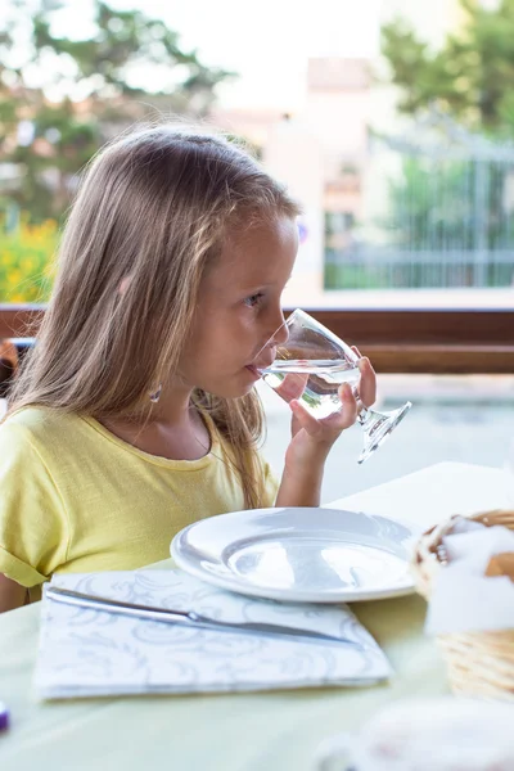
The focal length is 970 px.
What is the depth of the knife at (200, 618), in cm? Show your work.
Edges: (46, 594), (355, 646)
Physical span across the view ≈ 21.7 cm
Apparent span = √((355 - 46)² + (646 - 594)²) = 313 px
Distance = focal length · physical span / apparent span = 970 · 21.7 / 313 = 67.2 cm
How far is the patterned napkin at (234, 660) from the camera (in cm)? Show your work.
Edges: (35, 664), (384, 653)
Physical span across the view ≈ 22.6 cm
Apparent span = √((384 - 35)² + (664 - 653)²) = 349 px
Distance = focal length · physical span / apparent span = 970 · 22.6 / 349 = 62.8 cm
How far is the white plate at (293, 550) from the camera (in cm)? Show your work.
Edges: (170, 554), (409, 554)
Physical span across the view ≈ 20.6 cm
Apparent span = 409 - 170 = 239 px
Distance = focal length · physical span / apparent span = 970 · 20.6 / 239 = 83.6 cm
